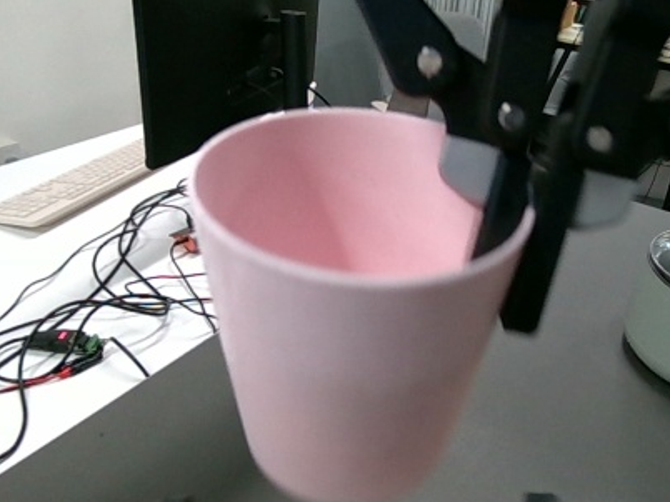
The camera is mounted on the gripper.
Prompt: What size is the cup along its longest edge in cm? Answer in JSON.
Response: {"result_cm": 11.3}

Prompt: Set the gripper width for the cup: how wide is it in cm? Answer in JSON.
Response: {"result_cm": 7.6}

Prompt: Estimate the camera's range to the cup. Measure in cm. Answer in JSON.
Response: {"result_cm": 13.8}

